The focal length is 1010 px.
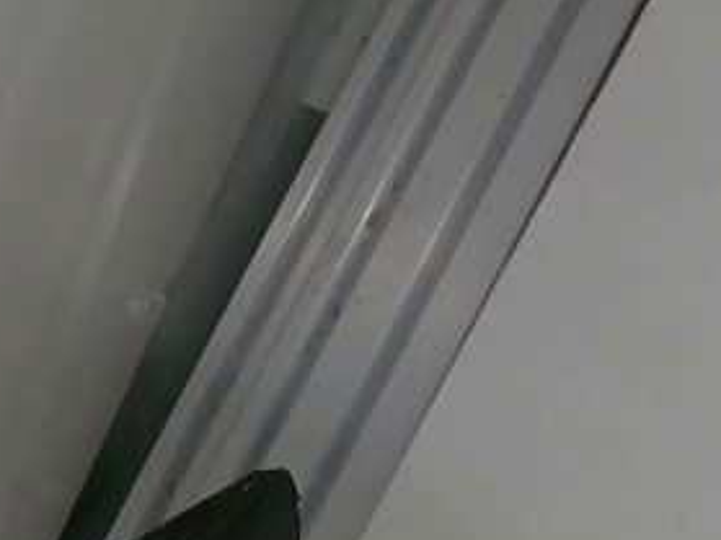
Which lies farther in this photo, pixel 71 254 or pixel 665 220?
pixel 71 254

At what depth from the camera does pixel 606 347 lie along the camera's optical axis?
364 millimetres

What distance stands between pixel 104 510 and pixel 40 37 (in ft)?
0.72

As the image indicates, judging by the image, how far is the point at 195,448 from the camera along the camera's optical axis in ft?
1.48

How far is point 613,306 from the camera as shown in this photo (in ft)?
1.20

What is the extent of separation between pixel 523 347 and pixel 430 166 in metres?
0.09

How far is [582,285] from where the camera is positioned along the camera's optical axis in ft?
1.22

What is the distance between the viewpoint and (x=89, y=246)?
0.41 m

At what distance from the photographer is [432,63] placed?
0.43 meters

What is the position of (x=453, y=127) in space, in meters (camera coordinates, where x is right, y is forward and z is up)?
(0.039, 0.420, 0.057)

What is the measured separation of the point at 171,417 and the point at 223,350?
37 mm

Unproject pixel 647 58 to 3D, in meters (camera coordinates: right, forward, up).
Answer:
(0.110, 0.384, 0.081)

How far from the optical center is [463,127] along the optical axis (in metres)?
0.42

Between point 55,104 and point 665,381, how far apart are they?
22.7 cm

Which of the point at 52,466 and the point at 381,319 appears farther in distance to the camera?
the point at 52,466

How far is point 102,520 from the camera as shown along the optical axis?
462 mm

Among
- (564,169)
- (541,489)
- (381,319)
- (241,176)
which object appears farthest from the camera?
(241,176)

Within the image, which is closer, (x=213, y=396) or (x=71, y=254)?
(x=71, y=254)

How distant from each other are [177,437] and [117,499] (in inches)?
1.65

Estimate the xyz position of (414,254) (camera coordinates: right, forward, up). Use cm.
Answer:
(2.2, 41.2, 0.6)

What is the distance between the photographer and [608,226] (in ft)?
1.23

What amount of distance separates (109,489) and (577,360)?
8.82 inches

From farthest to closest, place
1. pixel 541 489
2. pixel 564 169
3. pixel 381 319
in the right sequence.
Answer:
pixel 381 319 > pixel 564 169 > pixel 541 489
